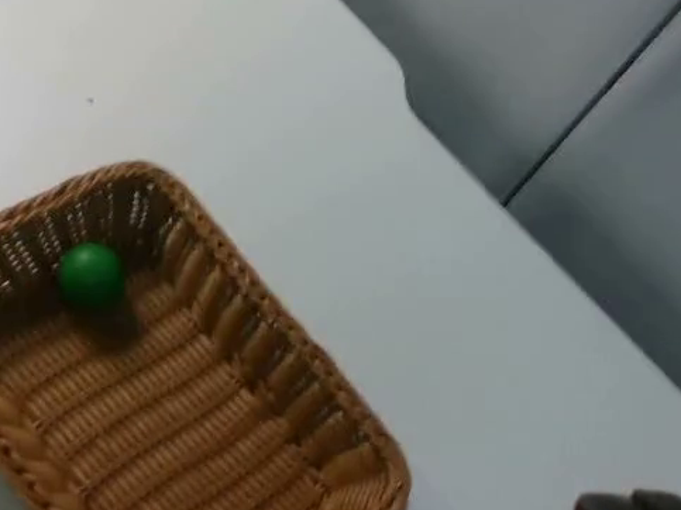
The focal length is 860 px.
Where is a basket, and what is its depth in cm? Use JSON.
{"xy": [143, 172], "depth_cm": 56.4}
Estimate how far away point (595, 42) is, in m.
0.673
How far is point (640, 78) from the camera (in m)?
0.661
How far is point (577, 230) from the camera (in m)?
0.777
